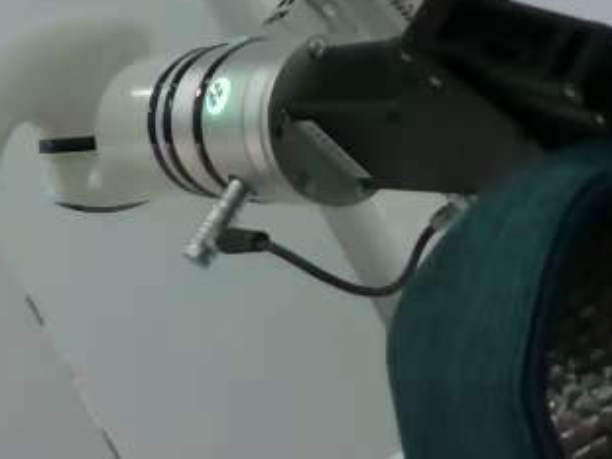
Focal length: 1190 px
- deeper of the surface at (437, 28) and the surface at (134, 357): The surface at (134, 357).
